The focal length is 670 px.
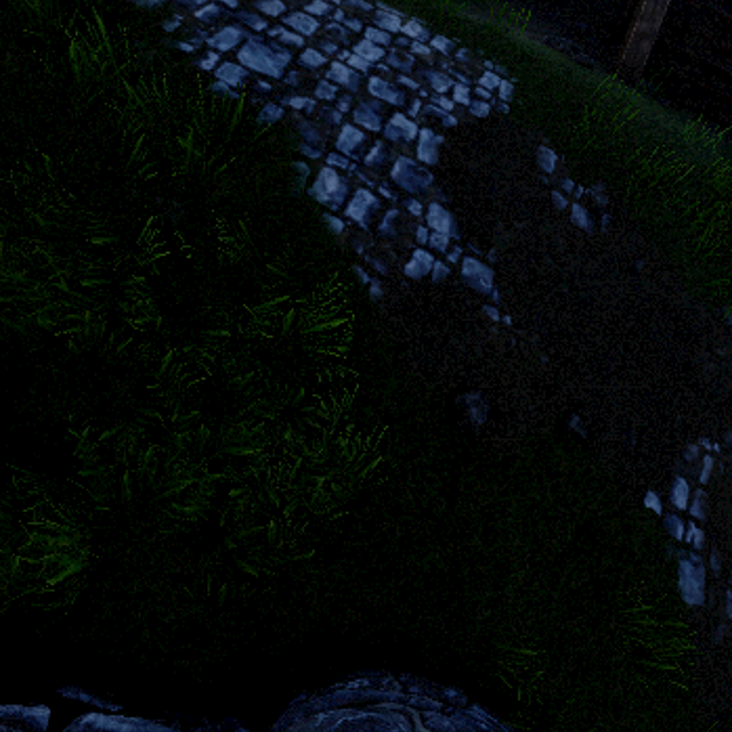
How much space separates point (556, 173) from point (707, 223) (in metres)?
2.17

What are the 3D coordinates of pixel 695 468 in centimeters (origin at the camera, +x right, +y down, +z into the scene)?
(347, 106, 661)

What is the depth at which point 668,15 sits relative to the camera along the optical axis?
9825 millimetres

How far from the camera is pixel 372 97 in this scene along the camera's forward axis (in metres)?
6.42

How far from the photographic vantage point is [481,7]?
34.6 ft

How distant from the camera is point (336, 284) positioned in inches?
219

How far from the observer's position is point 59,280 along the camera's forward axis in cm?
499

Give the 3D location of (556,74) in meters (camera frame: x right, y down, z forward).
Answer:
(2.37, -3.60, 7.77)

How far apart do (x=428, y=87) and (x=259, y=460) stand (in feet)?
13.9

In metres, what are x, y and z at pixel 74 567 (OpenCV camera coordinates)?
(-1.63, 1.15, 4.32)

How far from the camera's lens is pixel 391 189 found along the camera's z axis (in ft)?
19.8

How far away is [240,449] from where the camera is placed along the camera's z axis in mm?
4782

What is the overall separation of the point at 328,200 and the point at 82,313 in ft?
6.91

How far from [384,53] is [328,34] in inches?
23.3

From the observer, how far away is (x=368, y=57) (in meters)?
6.70

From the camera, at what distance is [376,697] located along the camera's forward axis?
4.01 metres

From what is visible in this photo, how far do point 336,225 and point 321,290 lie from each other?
61cm
